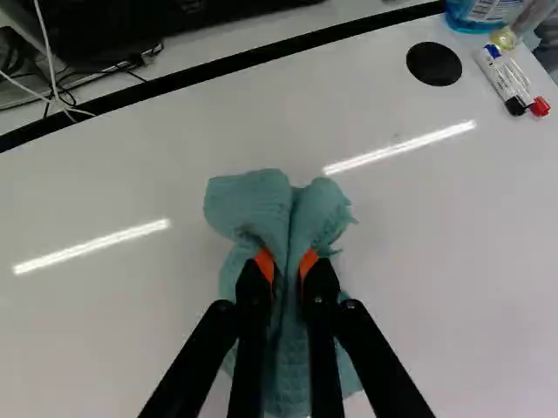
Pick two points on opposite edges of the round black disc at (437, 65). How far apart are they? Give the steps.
True size ≈ 9.1 cm
Opposite edges: (408, 51), (459, 76)
Size in the image = √((459 − 408)² + (76 − 51)²) = 57 px
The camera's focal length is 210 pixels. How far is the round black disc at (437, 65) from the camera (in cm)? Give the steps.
Depth = focal length × true size ÷ size in the image = 210 × 9.1 ÷ 57 = 33.5 cm
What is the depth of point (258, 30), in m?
0.340
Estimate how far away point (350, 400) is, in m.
0.229
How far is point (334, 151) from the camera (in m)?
0.297
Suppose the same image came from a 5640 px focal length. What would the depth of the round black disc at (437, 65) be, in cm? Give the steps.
Depth = focal length × true size ÷ size in the image = 5640 × 9.1 ÷ 57 = 900.4 cm
